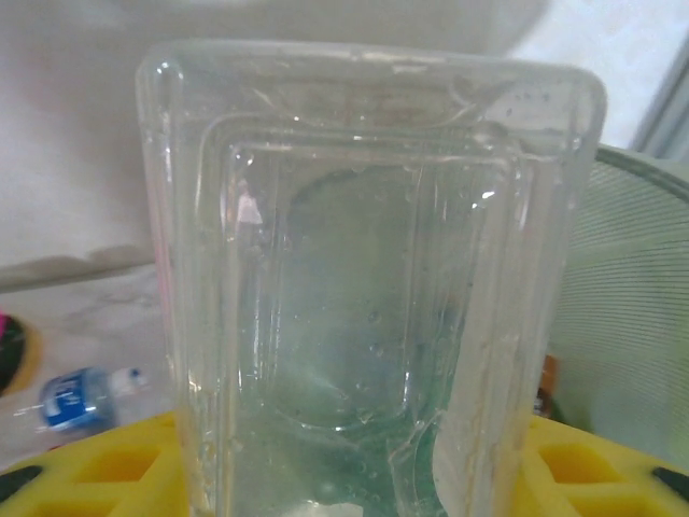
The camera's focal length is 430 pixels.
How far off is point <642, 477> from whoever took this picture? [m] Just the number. 0.062
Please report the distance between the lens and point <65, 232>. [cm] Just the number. 55.4
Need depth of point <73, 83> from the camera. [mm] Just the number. 385
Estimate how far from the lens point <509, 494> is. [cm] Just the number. 7.0
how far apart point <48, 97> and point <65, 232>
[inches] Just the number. 8.5
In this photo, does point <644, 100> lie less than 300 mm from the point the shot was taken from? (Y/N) N
